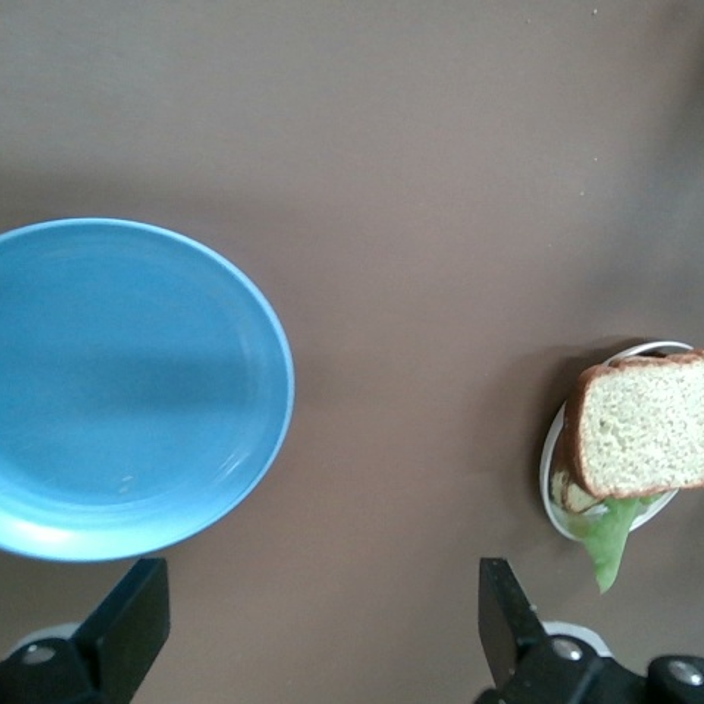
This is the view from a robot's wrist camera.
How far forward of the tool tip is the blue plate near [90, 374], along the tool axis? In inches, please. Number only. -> 5.9
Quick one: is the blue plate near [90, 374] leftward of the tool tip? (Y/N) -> Y
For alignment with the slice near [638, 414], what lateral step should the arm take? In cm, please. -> 22.1 right
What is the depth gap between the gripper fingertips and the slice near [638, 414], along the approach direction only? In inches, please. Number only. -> 10.6
